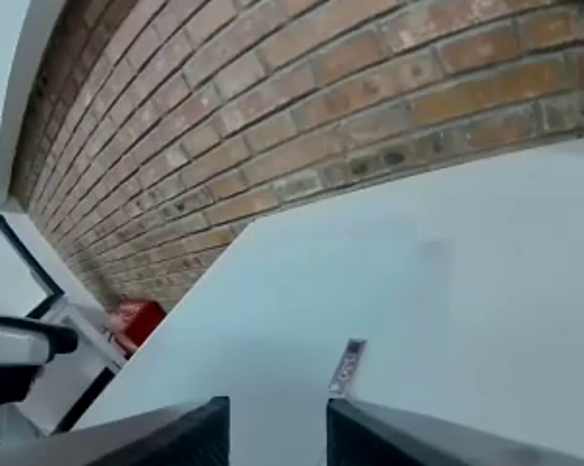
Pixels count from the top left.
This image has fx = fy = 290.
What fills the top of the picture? It is a brick wall with reddish-brown and tan bricks.
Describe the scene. A gripper's two dark fingers reach over a white tabletop that is mostly bare, with one small, flat, greyish strip with markings lying on it. A brick wall runs behind the table. At the left, beyond the table's edge, there is a red object and some white and black items.
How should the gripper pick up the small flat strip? Center the open fingers over it, close them gently across its narrow width, and avoid pressing hard into the surface beneath.
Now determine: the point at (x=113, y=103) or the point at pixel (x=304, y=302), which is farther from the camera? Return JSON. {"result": "point at (x=113, y=103)"}
